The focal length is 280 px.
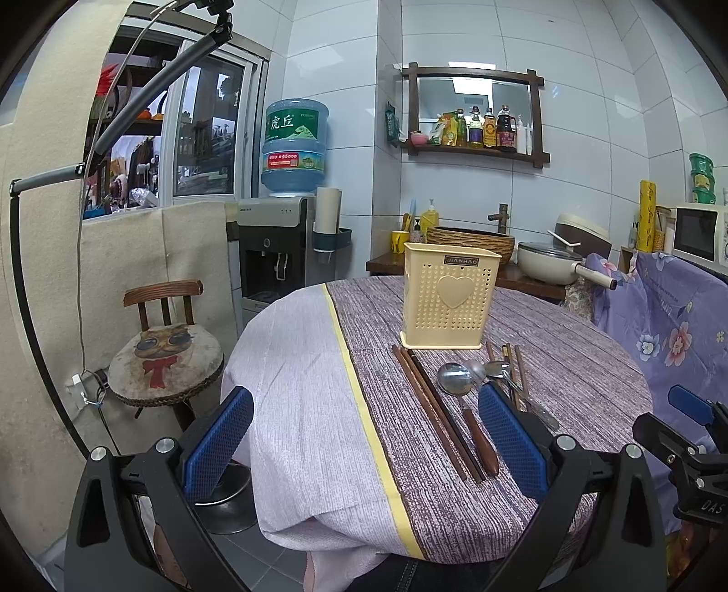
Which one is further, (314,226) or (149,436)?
(314,226)

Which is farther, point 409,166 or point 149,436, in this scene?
point 409,166

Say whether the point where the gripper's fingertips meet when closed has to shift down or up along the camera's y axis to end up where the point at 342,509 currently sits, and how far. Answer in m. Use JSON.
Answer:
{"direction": "down", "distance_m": 0.119}

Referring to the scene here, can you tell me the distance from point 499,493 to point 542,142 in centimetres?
152.3

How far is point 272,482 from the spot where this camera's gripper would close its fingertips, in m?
0.153

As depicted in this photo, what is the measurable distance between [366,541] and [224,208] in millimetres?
1137

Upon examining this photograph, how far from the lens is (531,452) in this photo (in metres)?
0.064

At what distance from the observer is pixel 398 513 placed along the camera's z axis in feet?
0.549

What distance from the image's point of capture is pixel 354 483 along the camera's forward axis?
0.641 feet

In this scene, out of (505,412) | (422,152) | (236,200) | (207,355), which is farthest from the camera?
(422,152)

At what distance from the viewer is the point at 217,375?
54.5cm

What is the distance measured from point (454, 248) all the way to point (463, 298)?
3.54 inches

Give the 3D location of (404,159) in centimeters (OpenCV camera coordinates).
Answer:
(21.0, -78.1, 133.6)

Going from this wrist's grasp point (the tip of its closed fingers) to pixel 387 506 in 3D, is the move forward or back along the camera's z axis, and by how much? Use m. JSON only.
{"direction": "forward", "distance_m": 0.044}

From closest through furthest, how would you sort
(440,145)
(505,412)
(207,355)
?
(505,412) < (207,355) < (440,145)

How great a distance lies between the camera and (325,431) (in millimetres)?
253

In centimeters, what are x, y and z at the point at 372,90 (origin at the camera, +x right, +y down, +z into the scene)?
(3.1, -89.6, 91.1)

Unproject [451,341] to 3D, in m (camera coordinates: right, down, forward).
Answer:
(0.136, 0.056, 0.422)

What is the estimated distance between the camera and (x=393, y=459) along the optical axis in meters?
0.222

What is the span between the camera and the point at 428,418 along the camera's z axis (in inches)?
10.85

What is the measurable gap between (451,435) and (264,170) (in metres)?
1.070

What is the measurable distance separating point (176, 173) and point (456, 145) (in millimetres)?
1224

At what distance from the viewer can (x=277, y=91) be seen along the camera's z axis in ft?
3.333

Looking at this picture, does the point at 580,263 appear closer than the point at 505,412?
No

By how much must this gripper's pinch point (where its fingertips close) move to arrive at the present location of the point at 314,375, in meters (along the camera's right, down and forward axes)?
(-0.064, 0.054, 0.214)

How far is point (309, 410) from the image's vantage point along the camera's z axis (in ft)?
0.924

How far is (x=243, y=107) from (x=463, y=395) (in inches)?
51.36
